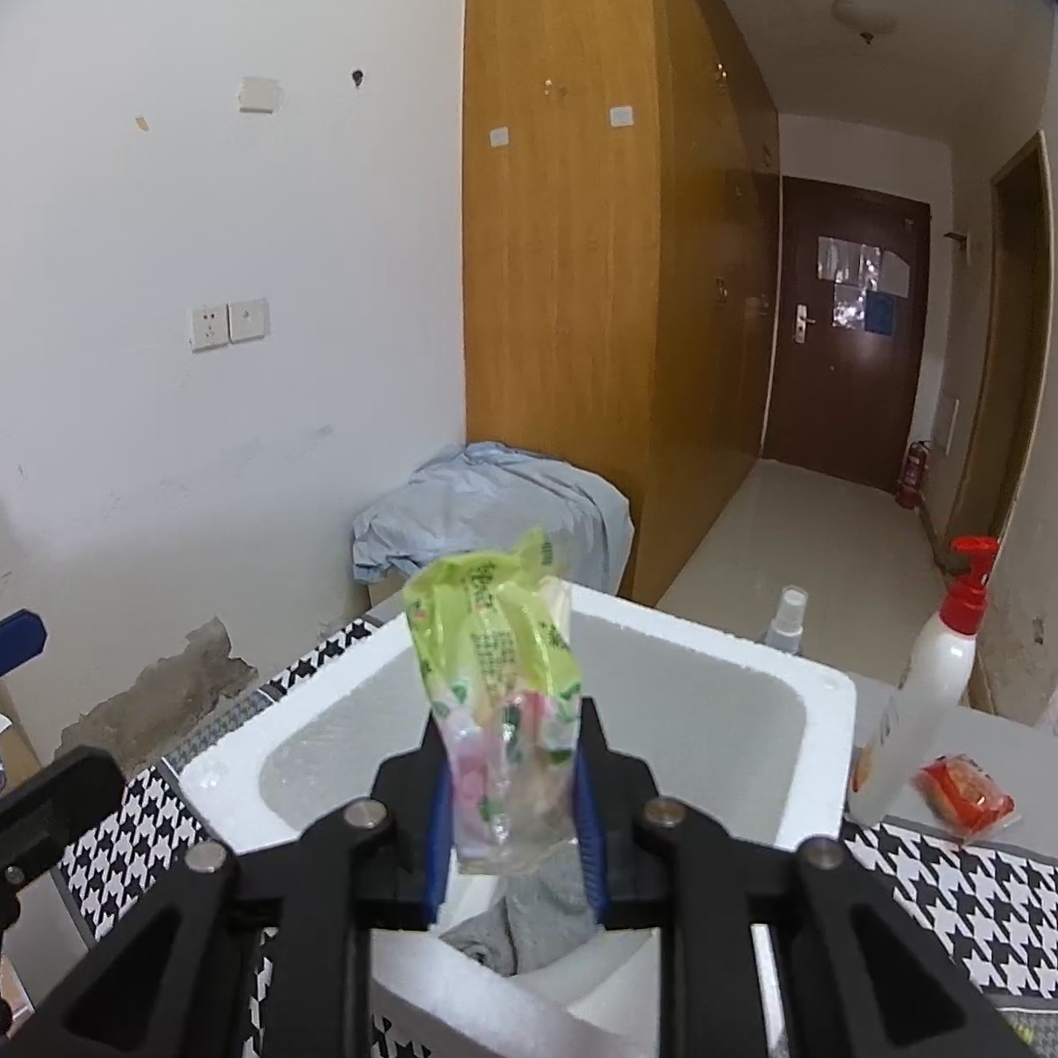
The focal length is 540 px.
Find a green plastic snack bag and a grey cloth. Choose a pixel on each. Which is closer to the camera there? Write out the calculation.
Green plastic snack bag: at (490, 615), depth ≈ 11.9 cm
Grey cloth: at (475, 498), depth ≈ 135.5 cm
Comparison: 11.9 < 135.5
Answer: green plastic snack bag
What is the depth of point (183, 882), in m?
0.06
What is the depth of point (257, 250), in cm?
86.4
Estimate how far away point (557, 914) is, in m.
0.21
